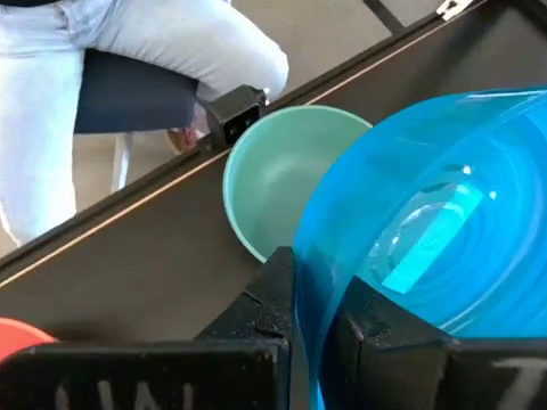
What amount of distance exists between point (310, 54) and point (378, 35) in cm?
25.8

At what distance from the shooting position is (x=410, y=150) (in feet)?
0.291

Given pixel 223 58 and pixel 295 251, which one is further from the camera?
pixel 223 58

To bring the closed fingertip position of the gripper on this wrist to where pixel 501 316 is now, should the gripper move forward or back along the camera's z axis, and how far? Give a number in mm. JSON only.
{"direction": "forward", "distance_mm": 30}

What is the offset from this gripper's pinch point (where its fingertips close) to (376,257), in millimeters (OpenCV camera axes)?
(24, -1, 12)

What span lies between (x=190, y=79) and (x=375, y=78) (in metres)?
0.446

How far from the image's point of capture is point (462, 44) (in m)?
0.439

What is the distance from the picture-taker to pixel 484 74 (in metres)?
0.428

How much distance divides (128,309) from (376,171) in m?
0.286

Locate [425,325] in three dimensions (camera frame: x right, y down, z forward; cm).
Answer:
(2.6, 2.1, 6.4)

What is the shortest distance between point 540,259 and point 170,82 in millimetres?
718

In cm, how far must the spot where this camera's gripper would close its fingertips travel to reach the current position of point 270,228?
22.7

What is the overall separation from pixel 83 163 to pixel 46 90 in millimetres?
532

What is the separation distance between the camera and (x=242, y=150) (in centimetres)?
29.9

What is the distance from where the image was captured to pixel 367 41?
4.238ft

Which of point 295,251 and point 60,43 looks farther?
point 60,43

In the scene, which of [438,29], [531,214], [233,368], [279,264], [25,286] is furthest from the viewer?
[438,29]

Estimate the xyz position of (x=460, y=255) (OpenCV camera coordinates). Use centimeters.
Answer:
(6.8, 1.8, 13.4)

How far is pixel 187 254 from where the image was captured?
0.336 meters

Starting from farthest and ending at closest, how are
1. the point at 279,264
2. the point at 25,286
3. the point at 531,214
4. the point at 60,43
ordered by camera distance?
the point at 60,43, the point at 25,286, the point at 531,214, the point at 279,264

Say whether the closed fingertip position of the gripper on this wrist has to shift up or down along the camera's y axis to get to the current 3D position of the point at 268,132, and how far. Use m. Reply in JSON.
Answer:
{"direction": "up", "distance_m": 0.079}

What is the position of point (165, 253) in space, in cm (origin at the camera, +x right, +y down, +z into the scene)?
(-9.8, 4.4, 33.5)

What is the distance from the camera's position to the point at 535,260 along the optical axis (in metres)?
0.135

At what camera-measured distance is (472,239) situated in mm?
132

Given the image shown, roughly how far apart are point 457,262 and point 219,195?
253 millimetres

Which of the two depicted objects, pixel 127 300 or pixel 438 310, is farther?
pixel 127 300

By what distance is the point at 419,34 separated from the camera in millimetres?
435
